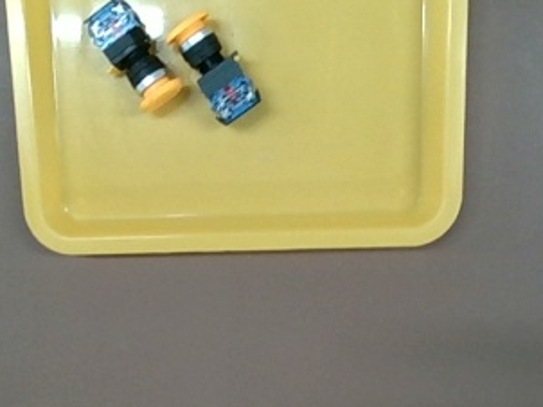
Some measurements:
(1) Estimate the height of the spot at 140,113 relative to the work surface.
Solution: 0.0 centimeters.
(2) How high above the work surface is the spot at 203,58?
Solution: 2.8 centimeters.
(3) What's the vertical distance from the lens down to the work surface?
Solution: 55.4 centimeters.
